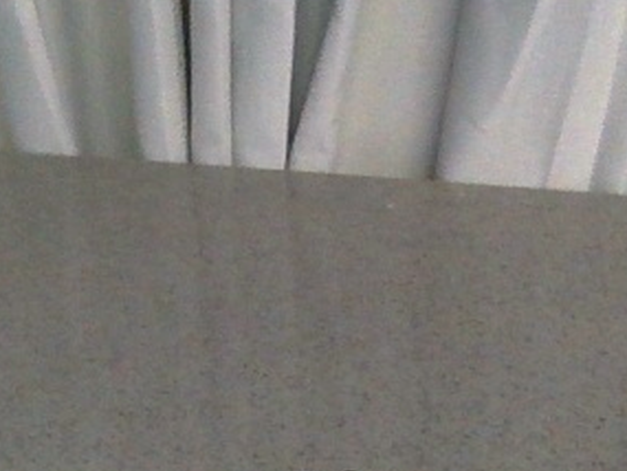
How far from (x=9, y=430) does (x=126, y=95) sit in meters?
0.301

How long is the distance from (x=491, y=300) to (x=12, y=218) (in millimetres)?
303

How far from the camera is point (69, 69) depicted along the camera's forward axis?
620 mm

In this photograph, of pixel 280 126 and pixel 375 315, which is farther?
pixel 280 126

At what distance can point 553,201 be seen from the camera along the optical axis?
22.41 inches

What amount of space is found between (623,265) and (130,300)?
0.277 meters

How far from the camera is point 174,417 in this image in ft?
1.282

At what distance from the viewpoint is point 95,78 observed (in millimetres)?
622

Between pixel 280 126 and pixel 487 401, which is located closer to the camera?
pixel 487 401

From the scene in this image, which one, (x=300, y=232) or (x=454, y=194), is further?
(x=454, y=194)

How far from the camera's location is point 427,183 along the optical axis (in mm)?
591

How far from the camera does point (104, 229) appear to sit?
0.540 meters

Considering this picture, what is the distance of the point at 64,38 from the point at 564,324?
1.255 ft

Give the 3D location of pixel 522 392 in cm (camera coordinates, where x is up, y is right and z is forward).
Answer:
(-7.3, 9.6, 40.8)

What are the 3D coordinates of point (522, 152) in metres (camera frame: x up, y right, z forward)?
(0.051, 0.131, 0.566)

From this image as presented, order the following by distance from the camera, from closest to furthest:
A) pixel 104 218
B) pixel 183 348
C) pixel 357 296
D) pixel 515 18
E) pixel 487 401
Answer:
pixel 487 401 → pixel 183 348 → pixel 357 296 → pixel 515 18 → pixel 104 218

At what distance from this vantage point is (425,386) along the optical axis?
41.2 centimetres

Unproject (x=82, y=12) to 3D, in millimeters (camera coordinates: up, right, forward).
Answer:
(151, -157, 596)

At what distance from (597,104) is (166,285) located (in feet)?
0.920

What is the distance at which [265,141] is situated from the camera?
59.8 cm

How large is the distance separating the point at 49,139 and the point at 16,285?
183 millimetres

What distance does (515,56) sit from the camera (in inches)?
20.63

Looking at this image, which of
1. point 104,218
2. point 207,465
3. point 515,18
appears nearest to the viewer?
point 207,465
